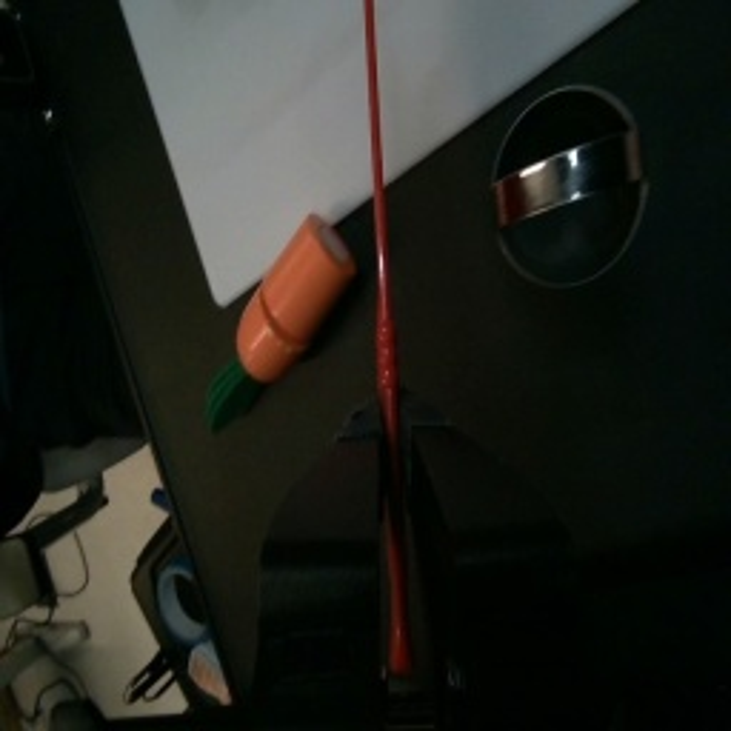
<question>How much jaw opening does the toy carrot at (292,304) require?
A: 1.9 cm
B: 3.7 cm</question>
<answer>B</answer>
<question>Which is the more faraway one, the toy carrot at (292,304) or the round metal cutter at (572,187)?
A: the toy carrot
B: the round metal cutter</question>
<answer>A</answer>
